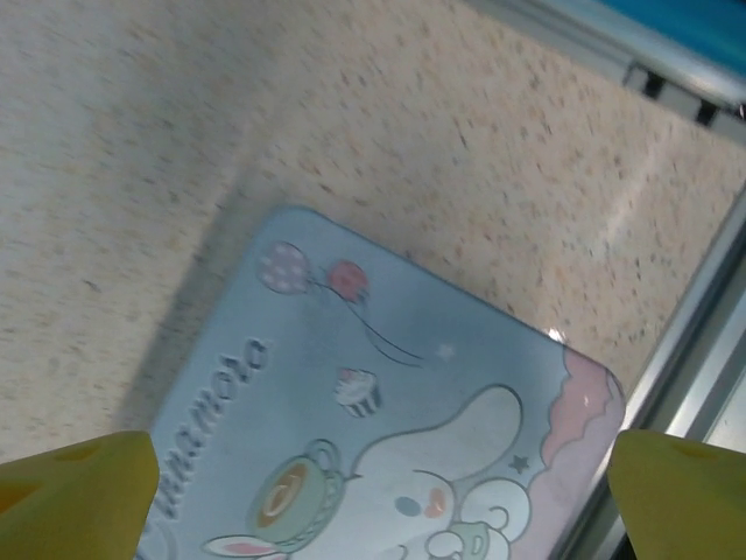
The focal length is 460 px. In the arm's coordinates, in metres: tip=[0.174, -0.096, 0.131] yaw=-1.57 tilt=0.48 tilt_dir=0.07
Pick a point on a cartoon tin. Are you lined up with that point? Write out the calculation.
Cartoon tin: pixel (385, 408)
Going straight down, the gripper lands at: (386, 401)
Offset right in the image ≈ 0.000 m
Offset up in the image ≈ -0.003 m
Image right, in the arm's axes = (cos(yaw), sin(yaw)) = (cos(-1.57), sin(-1.57)) = (0.001, -1.000)
Image up, in the arm's axes = (-sin(yaw), cos(yaw)) = (1.000, 0.001)
Move = offset right × image right + offset up × image up = 0.000 × (0.001, -1.000) + (-0.003) × (1.000, 0.001) = (-0.003, 0.000) m
Goal = tip + move = (0.174, -0.096) + (-0.003, 0.000) = (0.171, -0.096) m
Length of the move = √((-0.003)² + 0.000²) = 0.003 m
Lined up (within 0.02 m)? 0.003 < 0.02, so yes
